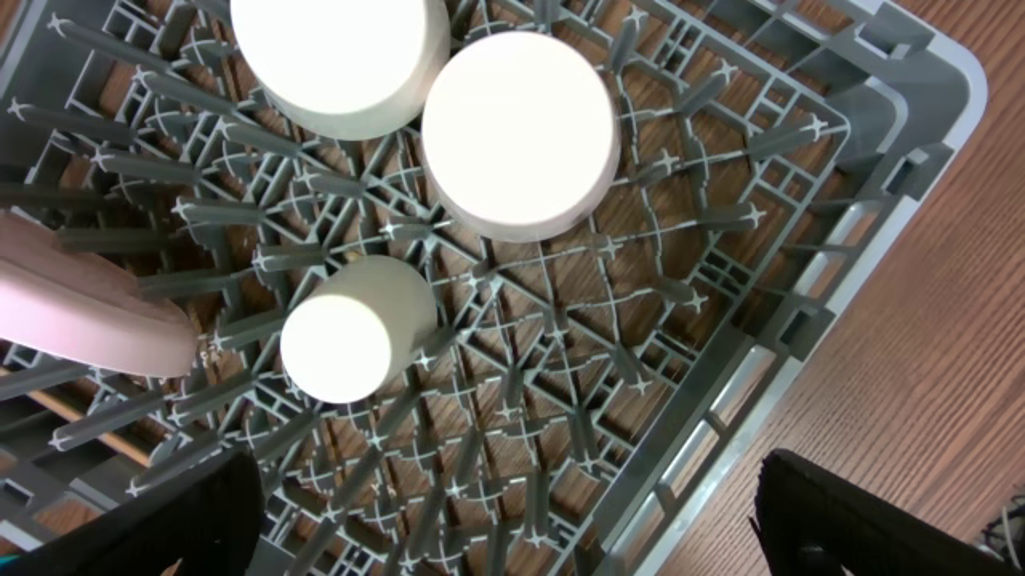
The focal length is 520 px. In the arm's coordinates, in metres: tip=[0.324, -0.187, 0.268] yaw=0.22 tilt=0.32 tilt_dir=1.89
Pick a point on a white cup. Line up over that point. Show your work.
White cup: pixel (357, 327)
Where the gripper would land: (523, 295)
Error right in the image: about -0.081 m
Error up in the image: about -0.003 m
Image right, in the arm's axes = (cos(yaw), sin(yaw)) = (cos(0.22), sin(0.22)) = (0.976, 0.218)
Image up, in the arm's axes = (-sin(yaw), cos(yaw)) = (-0.218, 0.976)
Move = error right * image right + error up * image up = -0.081 * (0.976, 0.218) + (-0.003) * (-0.218, 0.976) = (-0.078, -0.021) m
Target = tip + move = (0.324, -0.187) + (-0.078, -0.021) = (0.246, -0.208) m
Length of the move = sqrt((-0.078)^2 + (-0.021)^2) = 0.081 m
Lined up before moving (within 0.02 m)? 0.081 >= 0.02, so no
